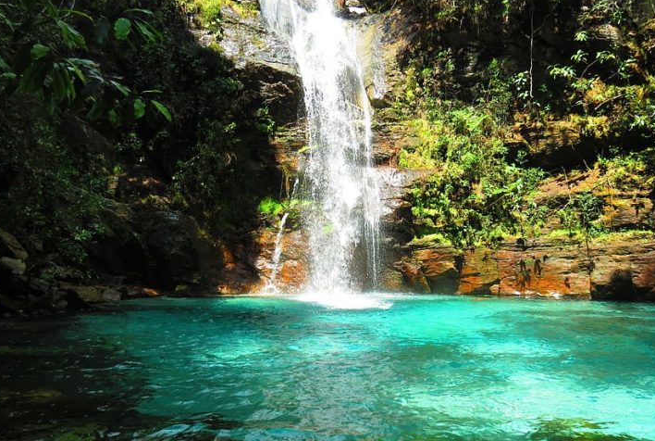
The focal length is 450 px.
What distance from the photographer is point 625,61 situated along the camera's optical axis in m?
12.8

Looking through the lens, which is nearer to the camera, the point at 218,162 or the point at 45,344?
the point at 45,344

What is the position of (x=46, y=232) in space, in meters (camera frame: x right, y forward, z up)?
(-5.15, 8.65, -0.23)

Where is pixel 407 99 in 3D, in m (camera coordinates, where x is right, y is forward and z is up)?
(2.86, 16.05, 4.27)

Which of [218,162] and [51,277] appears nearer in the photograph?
[51,277]

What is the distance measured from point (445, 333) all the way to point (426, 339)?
20.3 inches

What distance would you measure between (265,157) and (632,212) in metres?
10.8

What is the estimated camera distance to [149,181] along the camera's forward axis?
47.4ft

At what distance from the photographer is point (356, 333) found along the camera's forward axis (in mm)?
6511

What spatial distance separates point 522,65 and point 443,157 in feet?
13.9

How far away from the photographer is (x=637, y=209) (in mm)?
10568

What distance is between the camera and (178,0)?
655 inches

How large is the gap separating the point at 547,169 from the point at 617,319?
693 centimetres

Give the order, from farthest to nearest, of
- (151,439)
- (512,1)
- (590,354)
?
1. (512,1)
2. (590,354)
3. (151,439)

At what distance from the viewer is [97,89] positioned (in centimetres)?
170

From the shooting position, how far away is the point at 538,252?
11057mm

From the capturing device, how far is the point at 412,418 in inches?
128

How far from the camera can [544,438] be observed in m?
2.85

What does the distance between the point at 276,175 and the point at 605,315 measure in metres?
10.4

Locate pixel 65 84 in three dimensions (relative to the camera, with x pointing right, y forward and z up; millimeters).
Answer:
(-823, 1500, 425)

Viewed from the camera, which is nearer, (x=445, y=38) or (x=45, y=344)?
(x=45, y=344)

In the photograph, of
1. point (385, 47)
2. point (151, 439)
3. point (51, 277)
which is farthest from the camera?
point (385, 47)

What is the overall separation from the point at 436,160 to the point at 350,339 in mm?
9301
